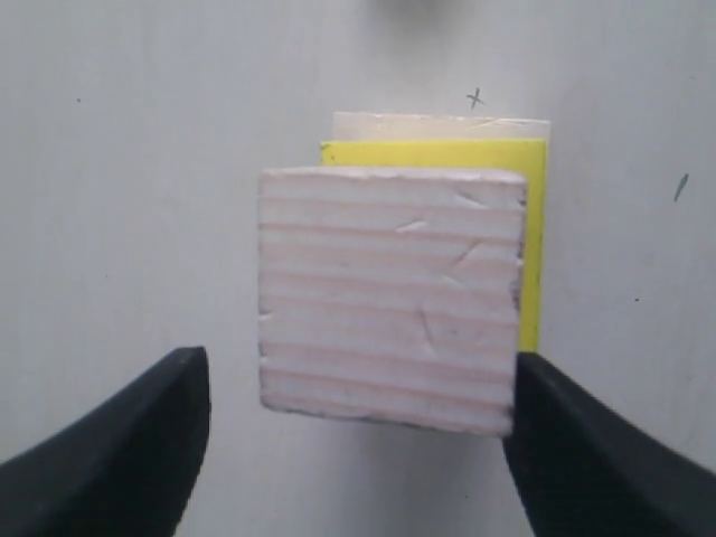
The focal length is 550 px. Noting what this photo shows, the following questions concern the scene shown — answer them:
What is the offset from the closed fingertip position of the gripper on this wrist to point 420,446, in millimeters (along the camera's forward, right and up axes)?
(187, 34, -81)

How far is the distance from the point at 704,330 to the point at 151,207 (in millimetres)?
299

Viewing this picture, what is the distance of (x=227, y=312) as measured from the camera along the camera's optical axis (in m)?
0.320

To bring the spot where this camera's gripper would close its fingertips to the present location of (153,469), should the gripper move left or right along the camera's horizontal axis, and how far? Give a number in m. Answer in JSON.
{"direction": "left", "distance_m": 0.035}

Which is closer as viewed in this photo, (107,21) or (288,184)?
(288,184)

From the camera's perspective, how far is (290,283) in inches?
4.15

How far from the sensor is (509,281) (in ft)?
0.319

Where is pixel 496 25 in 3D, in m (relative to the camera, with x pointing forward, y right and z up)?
(0.272, 0.069, 0.107)

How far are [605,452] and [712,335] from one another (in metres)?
0.236

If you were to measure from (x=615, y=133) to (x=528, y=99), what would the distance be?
4.4cm

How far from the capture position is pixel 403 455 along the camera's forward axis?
0.310 m

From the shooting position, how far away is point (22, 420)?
35.9 cm

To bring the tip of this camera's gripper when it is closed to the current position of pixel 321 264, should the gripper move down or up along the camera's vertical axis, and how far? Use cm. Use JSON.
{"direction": "up", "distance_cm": 2.8}

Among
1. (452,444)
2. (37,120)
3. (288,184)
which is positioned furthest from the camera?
(37,120)

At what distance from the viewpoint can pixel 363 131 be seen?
0.686 feet

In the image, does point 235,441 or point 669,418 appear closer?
point 669,418

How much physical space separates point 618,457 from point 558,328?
0.714ft

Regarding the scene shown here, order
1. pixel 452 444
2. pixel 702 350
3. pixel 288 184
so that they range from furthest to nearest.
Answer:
pixel 452 444
pixel 702 350
pixel 288 184

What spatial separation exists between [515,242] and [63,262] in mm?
317

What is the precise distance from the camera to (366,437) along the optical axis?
1.027 feet

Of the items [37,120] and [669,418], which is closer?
[669,418]

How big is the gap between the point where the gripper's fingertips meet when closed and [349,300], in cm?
2.7

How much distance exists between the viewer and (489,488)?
303mm

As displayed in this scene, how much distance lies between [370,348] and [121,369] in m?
0.283

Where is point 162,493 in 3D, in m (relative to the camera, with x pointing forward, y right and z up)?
(0.096, -0.033, -0.043)

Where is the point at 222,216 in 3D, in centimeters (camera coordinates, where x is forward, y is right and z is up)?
(31.3, -7.6, 1.6)

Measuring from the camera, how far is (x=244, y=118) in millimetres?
303
